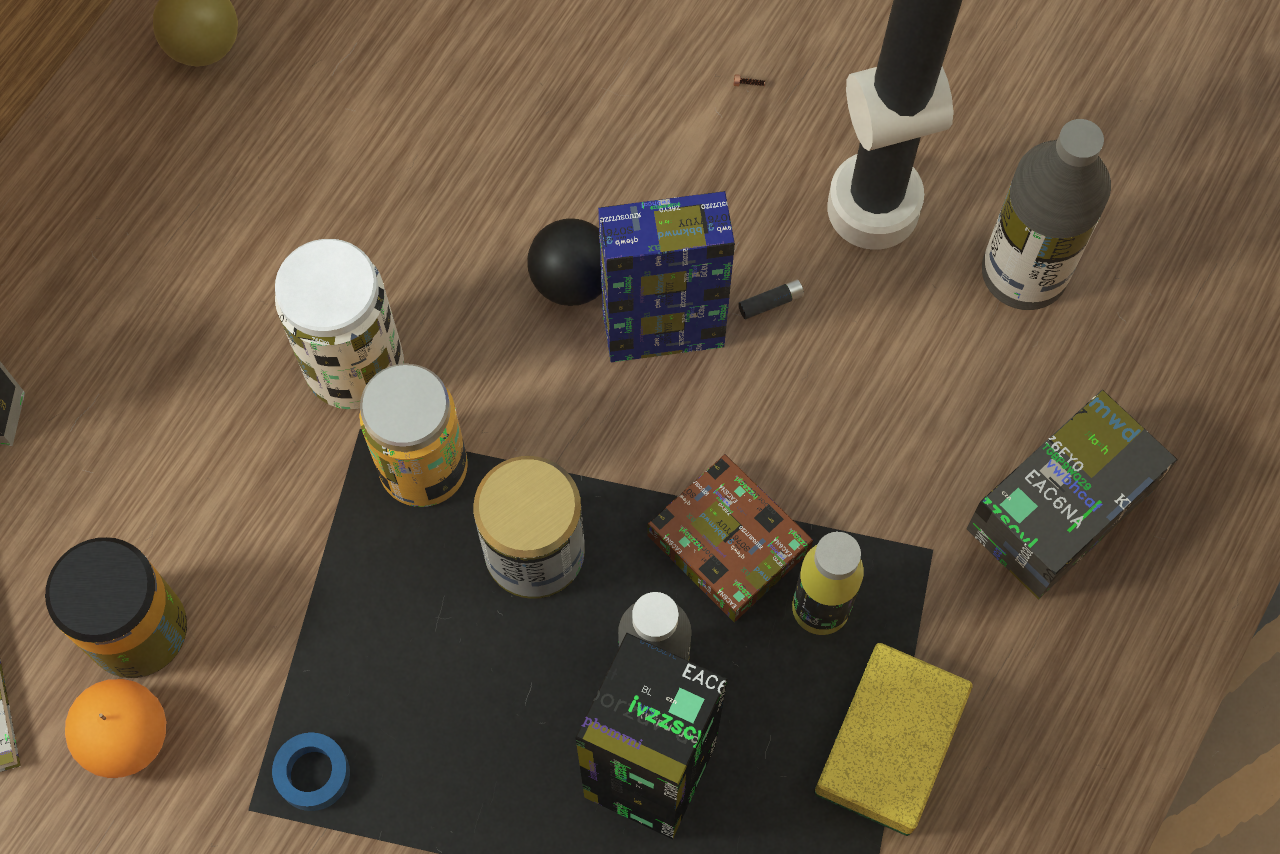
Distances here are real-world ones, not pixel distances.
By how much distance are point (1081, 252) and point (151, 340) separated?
2.323 ft

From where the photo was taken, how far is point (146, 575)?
4.357 ft

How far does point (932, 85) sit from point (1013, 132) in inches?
10.02

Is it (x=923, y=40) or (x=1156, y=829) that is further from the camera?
(x=1156, y=829)

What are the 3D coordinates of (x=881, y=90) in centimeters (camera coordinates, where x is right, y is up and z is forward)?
(16.7, 23.2, 135.3)

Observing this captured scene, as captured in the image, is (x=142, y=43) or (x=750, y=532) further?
(x=142, y=43)

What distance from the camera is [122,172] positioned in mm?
1561

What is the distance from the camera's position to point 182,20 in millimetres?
1538

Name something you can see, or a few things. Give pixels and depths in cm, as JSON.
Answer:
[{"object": "box", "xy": [1070, 493], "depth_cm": 139.6}, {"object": "sponge", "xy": [893, 739], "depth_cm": 136.4}]

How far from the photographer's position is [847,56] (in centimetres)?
159.9

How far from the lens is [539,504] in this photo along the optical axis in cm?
134.5

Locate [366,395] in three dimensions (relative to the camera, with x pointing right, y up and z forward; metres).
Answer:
(-0.189, 0.022, 1.352)

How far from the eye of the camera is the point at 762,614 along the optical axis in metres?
1.431

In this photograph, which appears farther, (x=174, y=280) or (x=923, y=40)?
(x=174, y=280)

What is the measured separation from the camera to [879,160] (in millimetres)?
1434

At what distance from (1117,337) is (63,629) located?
0.806 m

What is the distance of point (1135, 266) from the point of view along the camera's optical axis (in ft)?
5.025

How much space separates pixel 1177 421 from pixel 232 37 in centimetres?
79.9
